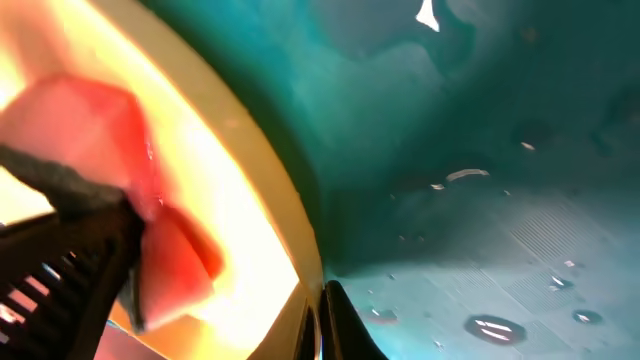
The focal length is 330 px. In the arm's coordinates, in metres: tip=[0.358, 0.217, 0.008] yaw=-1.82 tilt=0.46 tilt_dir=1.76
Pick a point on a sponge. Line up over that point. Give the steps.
Sponge: pixel (90, 119)
Going straight down, the gripper lands at: (331, 269)
Gap right in the picture: about -0.073 m
Gap up in the picture: about 0.042 m
Picture right, in the arm's axes = (cos(yaw), sin(yaw)) = (cos(-1.82), sin(-1.82)) = (-0.247, -0.969)
Picture up, in the arm's axes = (-sin(yaw), cos(yaw)) = (0.969, -0.247)
Move = gap right * picture right + gap up * picture up = -0.073 * (-0.247, -0.969) + 0.042 * (0.969, -0.247) = (0.059, 0.060) m
New position = tip + move = (0.358, 0.217) + (0.059, 0.060) = (0.417, 0.277) m
Distance to move = sqrt(0.059^2 + 0.060^2) = 0.084 m
Lined up before moving (within 0.02 m)? 0.084 >= 0.02, so no
